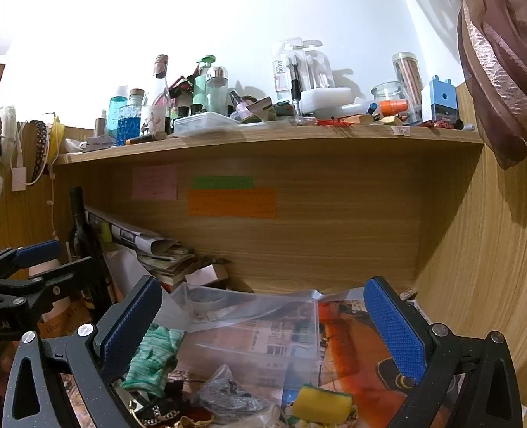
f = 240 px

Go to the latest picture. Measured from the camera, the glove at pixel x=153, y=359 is two hundred twenty-one millimetres away.
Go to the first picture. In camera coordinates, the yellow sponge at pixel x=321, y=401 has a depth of one hundred ninety-one millimetres.
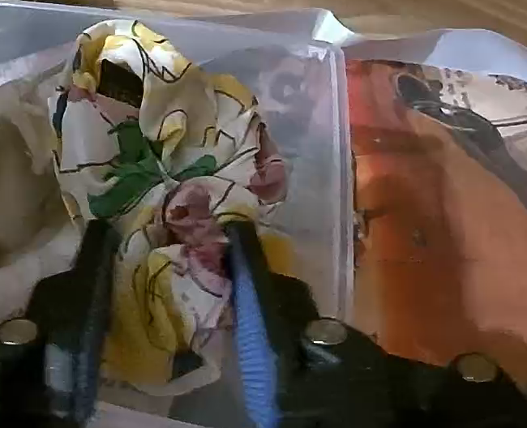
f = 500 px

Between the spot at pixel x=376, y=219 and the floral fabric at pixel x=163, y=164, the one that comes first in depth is the floral fabric at pixel x=163, y=164.
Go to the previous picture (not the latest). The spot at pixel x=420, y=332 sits sixty-two millimetres from the camera.
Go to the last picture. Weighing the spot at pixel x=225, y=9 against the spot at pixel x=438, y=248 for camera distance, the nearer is the spot at pixel x=438, y=248.
